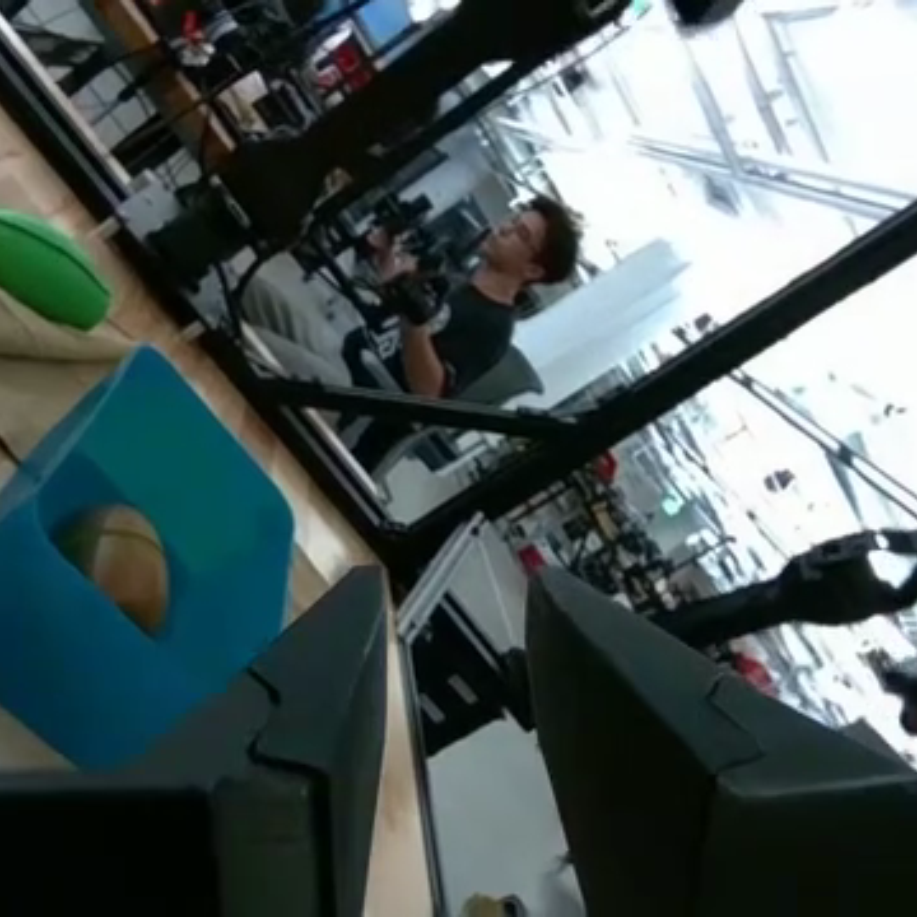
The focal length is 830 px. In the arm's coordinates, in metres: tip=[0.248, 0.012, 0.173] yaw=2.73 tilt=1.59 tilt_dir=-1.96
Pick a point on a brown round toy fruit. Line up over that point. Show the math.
Brown round toy fruit: at (110, 543)
Going straight down, the gripper lands: left of the image
Error right in the image ≈ -0.006 m (measured parallel to the ground, though from here the point appears right of the landing spot)
Error up in the image ≈ 0.208 m
Image right, in the arm's axes = (cos(yaw), sin(yaw)) = (cos(2.73), sin(2.73)) = (-0.916, 0.400)
Image up, in the arm's axes = (-sin(yaw), cos(yaw)) = (-0.400, -0.916)
Move = error right × image right + error up × image up = -0.006 × (-0.916, 0.400) + 0.208 × (-0.400, -0.916) = (-0.078, -0.193) m
Target = tip + move = (0.248, 0.012) + (-0.078, -0.193) = (0.170, -0.181) m
Distance to move = √((-0.078)² + (-0.193)²) = 0.208 m
Lined up already (within 0.02 m)? 0.208 ≥ 0.02, so no
